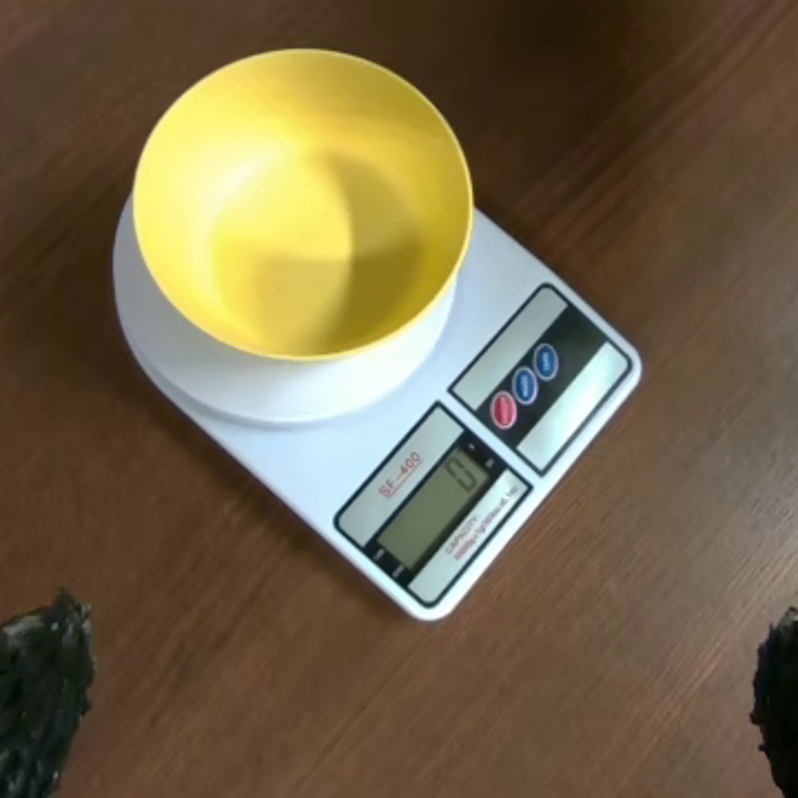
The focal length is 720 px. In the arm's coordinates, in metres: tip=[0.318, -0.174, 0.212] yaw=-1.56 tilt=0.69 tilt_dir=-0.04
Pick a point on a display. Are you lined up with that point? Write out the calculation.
Display: pixel (457, 479)
Spot straight below the gripper: (412, 596)
Gap right in the picture ≈ 0.019 m
Gap up in the picture ≈ 0.048 m
Picture right, in the arm's axes = (cos(yaw), sin(yaw)) = (cos(-1.56), sin(-1.56)) = (0.011, -1.000)
Picture up, in the arm's axes = (-sin(yaw), cos(yaw)) = (1.000, 0.011)
Move = gap right × picture right + gap up × picture up = 0.019 × (0.011, -1.000) + 0.048 × (1.000, 0.011) = (0.048, -0.018) m
Goal = tip + move = (0.318, -0.174) + (0.048, -0.018) = (0.366, -0.192) m
Length of the move = √(0.048² + (-0.018)²) = 0.051 m
Lined up (within 0.02 m)? 0.051 ≥ 0.02, so no
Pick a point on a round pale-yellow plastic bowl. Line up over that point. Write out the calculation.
Round pale-yellow plastic bowl: pixel (304, 191)
Spot straight below the gripper: (412, 596)
Gap right in the picture ≈ -0.048 m
Gap up in the picture ≈ 0.164 m
Picture right, in the arm's axes = (cos(yaw), sin(yaw)) = (cos(-1.56), sin(-1.56)) = (0.011, -1.000)
Picture up, in the arm's axes = (-sin(yaw), cos(yaw)) = (1.000, 0.011)
Move = gap right × picture right + gap up × picture up = -0.048 × (0.011, -1.000) + 0.164 × (1.000, 0.011) = (0.163, 0.050) m
Goal = tip + move = (0.318, -0.174) + (0.163, 0.050) = (0.481, -0.124) m
Length of the move = √(0.163² + 0.050²) = 0.170 m
Lined up to begin with (within 0.02 m)? 0.170 ≥ 0.02, so no
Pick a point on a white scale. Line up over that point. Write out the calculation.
White scale: pixel (413, 442)
Spot straight below the gripper: (412, 596)
Gap right in the picture ≈ 0.000 m
Gap up in the picture ≈ 0.063 m
Picture right, in the arm's axes = (cos(yaw), sin(yaw)) = (cos(-1.56), sin(-1.56)) = (0.011, -1.000)
Picture up, in the arm's axes = (-sin(yaw), cos(yaw)) = (1.000, 0.011)
Move = gap right × picture right + gap up × picture up = 0.000 × (0.011, -1.000) + 0.063 × (1.000, 0.011) = (0.063, 0.001) m
Goal = tip + move = (0.318, -0.174) + (0.063, 0.001) = (0.381, -0.173) m
Length of the move = √(0.063² + 0.001²) = 0.063 m
Lined up to begin with (within 0.02 m)? 0.063 ≥ 0.02, so no
